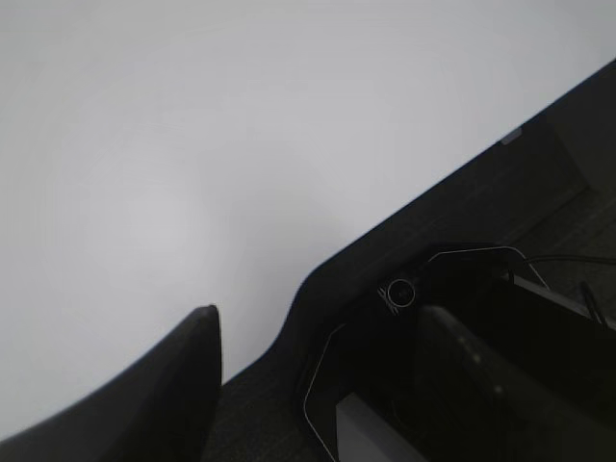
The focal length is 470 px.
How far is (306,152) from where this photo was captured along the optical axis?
310mm

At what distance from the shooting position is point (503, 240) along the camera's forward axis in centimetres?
108.1

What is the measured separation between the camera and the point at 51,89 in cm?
30.5

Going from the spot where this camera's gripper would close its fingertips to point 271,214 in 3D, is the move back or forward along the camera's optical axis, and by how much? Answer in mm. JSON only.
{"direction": "forward", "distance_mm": 179}

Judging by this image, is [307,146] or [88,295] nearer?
[88,295]

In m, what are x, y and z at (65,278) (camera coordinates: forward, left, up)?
(0.281, 0.143, -0.038)

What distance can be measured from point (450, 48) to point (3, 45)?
29.8 centimetres

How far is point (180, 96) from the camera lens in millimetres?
311

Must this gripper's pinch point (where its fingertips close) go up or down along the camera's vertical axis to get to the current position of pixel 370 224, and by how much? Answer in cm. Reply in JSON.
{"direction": "up", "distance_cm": 2.5}

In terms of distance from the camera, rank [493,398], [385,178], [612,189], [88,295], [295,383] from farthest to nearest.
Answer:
1. [612,189]
2. [295,383]
3. [385,178]
4. [88,295]
5. [493,398]

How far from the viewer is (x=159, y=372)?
0.086m

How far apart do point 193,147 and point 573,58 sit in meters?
0.273

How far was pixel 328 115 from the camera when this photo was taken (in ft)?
1.039

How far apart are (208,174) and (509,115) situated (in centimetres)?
20.7

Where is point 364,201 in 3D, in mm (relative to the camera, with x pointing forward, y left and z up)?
(306, -36, 8)

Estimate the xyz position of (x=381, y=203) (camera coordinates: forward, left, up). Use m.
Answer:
(0.306, -0.048, 0.007)

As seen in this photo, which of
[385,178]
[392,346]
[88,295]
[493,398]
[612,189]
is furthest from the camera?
[612,189]

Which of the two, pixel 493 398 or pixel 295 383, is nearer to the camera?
pixel 493 398

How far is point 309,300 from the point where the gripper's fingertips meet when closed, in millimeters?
906

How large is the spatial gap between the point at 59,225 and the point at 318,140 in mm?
168

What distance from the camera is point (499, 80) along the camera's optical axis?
0.332 metres

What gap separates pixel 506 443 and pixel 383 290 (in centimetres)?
84.6

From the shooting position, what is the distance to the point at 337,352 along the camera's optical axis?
36.36 inches

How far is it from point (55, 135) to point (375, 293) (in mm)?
750

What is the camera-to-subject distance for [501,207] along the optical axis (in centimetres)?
109.7

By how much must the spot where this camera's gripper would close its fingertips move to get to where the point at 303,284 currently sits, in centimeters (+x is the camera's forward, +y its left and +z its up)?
(17.9, 0.5, -1.3)

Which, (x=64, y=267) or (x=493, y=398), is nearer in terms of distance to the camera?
(x=493, y=398)
